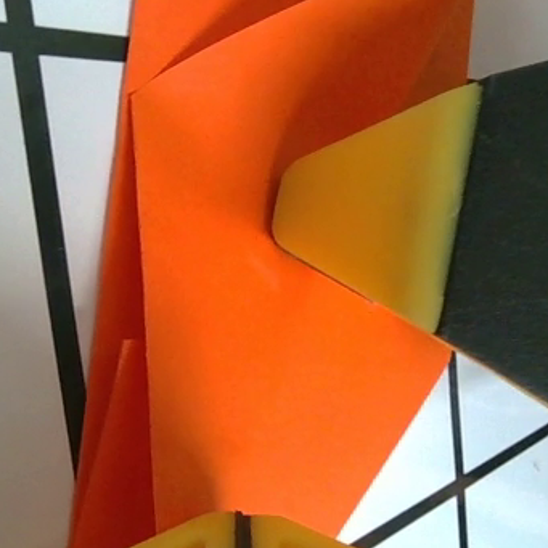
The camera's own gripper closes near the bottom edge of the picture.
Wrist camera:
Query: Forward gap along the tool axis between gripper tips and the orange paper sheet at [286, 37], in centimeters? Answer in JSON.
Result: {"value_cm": 5.8}
